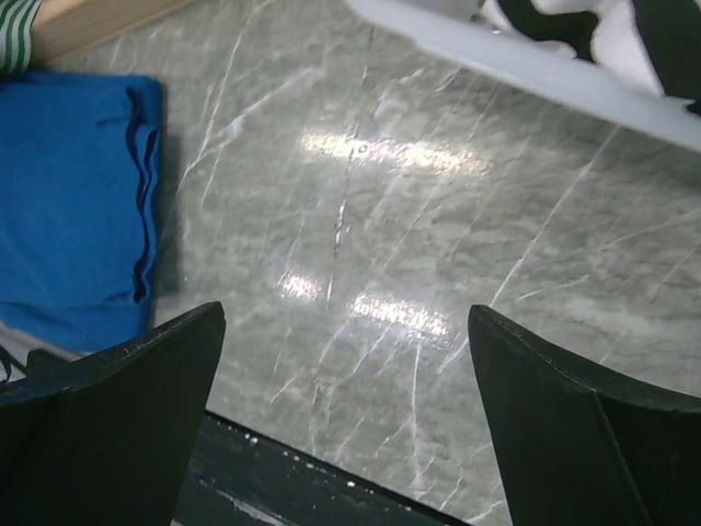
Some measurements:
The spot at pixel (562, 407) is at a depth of 8 centimetres.
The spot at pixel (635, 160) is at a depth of 26 centimetres.
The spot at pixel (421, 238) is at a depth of 31 centimetres.
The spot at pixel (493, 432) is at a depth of 12 centimetres.
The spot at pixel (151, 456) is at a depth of 10 centimetres.
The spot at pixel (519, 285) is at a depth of 29 centimetres.
